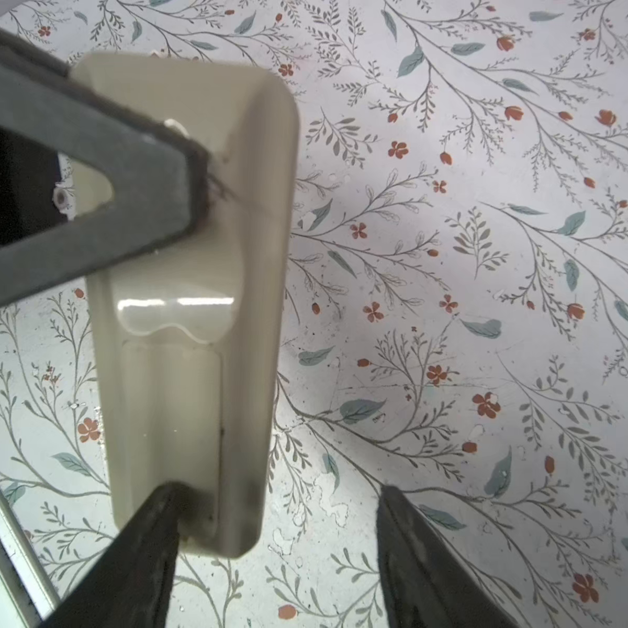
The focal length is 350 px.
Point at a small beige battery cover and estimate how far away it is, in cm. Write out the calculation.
Pixel: (184, 308)
Edge pixels: (88, 298), (280, 313)
Size in pixels = sqrt((280 - 88)^2 + (313 - 298)^2) = 193 px
Physical size: about 4.7 cm
Distance = focal length * physical size / size in pixels = 350 * 4.7 / 193 = 8.5 cm
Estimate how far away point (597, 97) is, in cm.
30.1
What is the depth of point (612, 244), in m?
0.263
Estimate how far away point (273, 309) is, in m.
0.084
